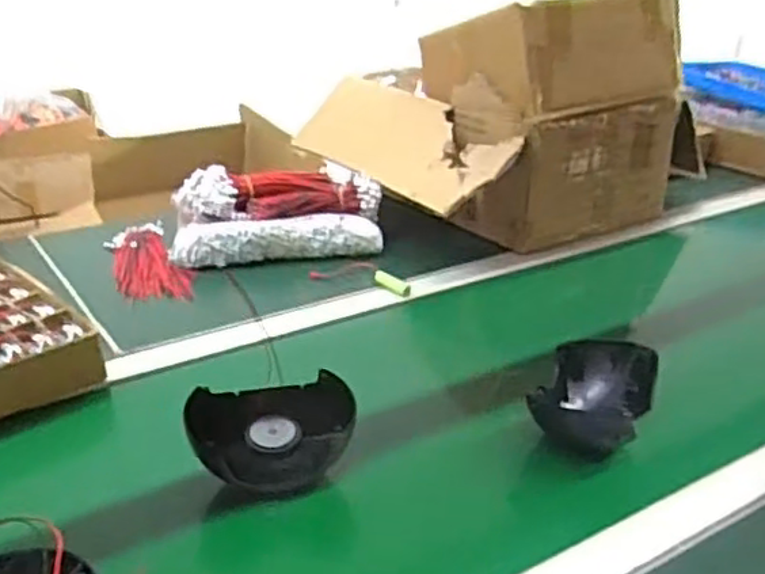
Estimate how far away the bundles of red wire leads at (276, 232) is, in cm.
104.2
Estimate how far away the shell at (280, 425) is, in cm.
63.2
